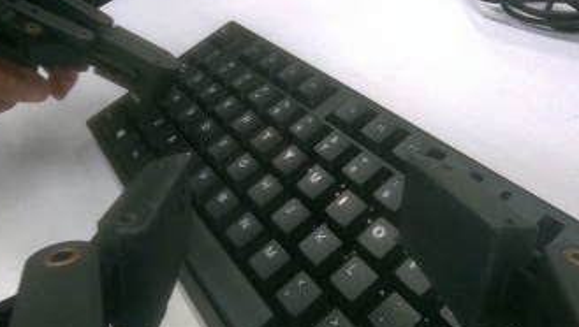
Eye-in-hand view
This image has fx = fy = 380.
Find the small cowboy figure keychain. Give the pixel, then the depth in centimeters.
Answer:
Not found.
